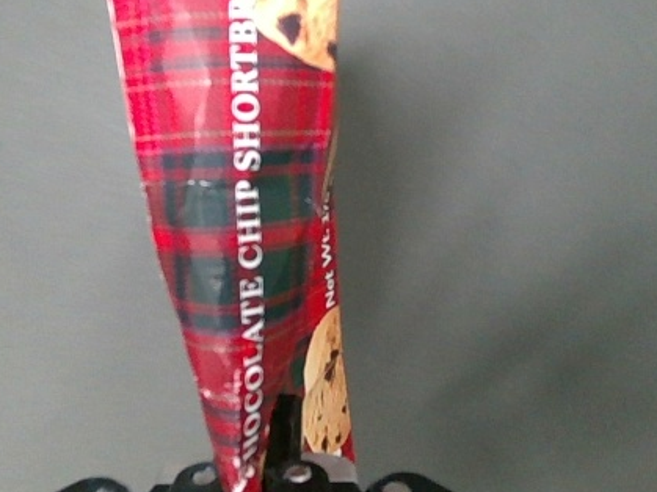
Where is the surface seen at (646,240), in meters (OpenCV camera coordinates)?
(0.131, -0.002, 0.254)

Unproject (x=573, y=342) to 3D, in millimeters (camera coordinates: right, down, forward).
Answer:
(104, 41, 264)

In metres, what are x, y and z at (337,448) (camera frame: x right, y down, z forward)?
(0.002, 0.052, 0.158)

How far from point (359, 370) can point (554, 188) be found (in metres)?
0.112

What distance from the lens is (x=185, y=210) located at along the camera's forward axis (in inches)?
3.62

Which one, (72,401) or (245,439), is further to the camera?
(72,401)

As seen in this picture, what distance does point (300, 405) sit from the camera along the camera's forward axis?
139 millimetres

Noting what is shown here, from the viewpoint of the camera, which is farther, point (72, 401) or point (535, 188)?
point (72, 401)

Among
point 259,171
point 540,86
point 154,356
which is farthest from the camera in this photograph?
point 154,356

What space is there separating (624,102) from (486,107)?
5.4 cm

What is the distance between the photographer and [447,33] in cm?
24.1

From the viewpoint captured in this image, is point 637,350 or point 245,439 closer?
point 245,439

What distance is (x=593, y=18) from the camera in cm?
23.8

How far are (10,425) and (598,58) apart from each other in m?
0.302

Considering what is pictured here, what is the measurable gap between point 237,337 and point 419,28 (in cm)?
18.3

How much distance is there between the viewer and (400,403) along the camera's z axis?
0.271 m

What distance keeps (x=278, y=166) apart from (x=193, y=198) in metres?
0.014

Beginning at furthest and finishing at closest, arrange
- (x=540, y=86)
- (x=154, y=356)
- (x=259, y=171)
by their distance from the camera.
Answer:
1. (x=154, y=356)
2. (x=540, y=86)
3. (x=259, y=171)

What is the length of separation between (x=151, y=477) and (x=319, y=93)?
0.243 metres

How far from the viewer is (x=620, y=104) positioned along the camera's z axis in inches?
9.62

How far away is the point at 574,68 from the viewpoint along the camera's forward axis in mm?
242

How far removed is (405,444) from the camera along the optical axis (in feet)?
0.901

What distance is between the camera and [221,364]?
99 mm
